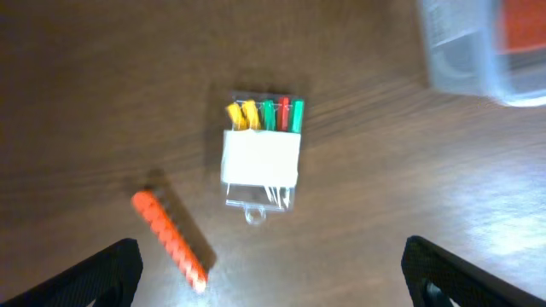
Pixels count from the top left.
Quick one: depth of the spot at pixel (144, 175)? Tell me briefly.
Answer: Somewhere near 29.3 cm.
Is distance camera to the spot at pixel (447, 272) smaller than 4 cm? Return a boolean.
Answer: False
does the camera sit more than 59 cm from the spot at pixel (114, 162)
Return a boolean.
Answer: False
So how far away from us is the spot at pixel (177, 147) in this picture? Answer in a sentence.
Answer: I'd estimate 28.5 cm.
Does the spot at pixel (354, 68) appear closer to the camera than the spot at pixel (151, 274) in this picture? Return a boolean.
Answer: True
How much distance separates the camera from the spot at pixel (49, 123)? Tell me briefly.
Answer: Around 28.9 cm.
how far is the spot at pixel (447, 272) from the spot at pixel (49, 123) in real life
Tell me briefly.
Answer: Estimated: 36.1 cm.
